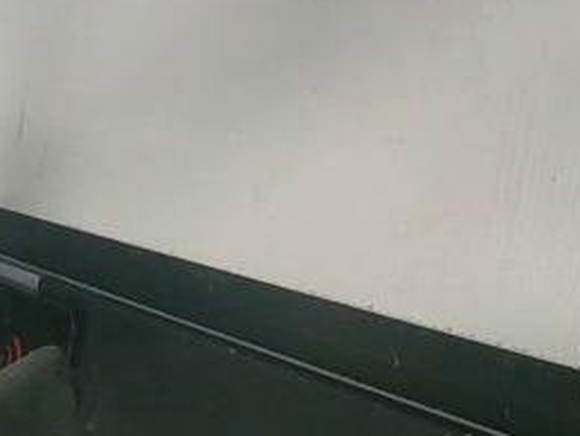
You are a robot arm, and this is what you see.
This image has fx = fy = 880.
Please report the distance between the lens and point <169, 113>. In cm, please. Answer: Roughly 52.6 cm from the viewpoint.
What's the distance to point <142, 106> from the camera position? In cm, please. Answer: Looks like 54.6 cm.
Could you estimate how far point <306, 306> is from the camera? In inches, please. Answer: Around 17.3 in.
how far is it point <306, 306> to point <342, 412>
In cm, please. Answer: About 5.8 cm apart.
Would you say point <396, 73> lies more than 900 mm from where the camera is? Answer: no
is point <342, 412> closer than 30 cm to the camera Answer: no
